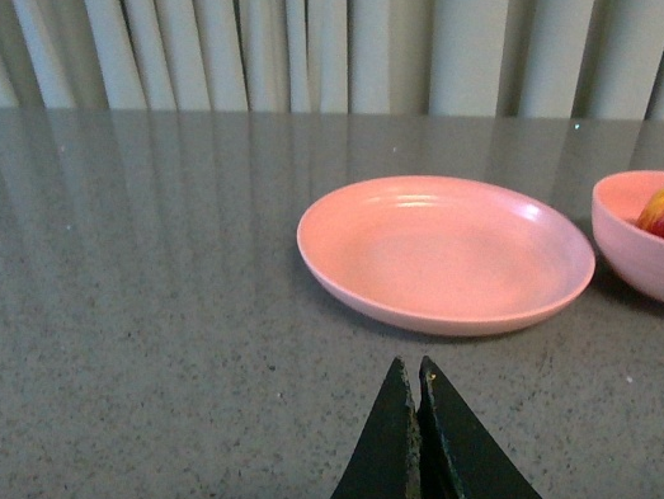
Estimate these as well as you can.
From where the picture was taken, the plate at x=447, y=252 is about 36.6 cm away.
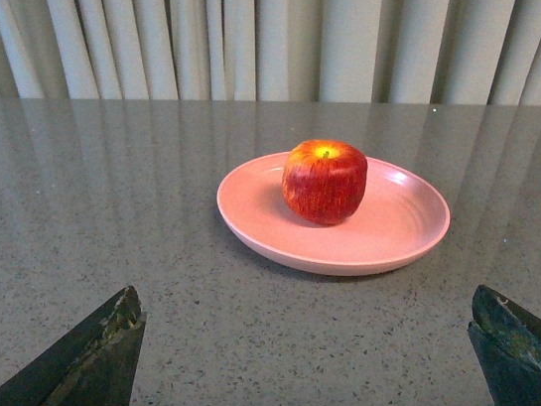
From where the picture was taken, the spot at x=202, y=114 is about 64.6 cm away.
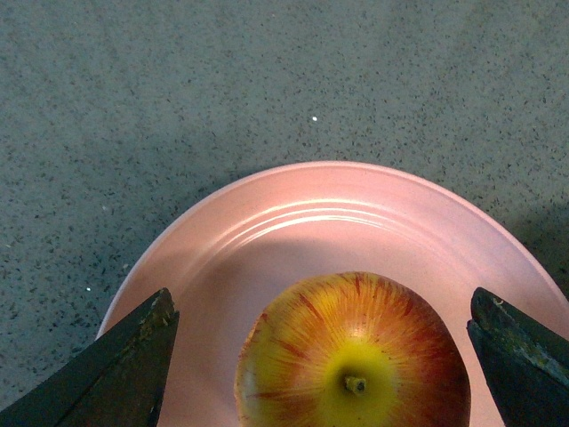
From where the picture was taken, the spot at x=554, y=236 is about 20.1 cm away.
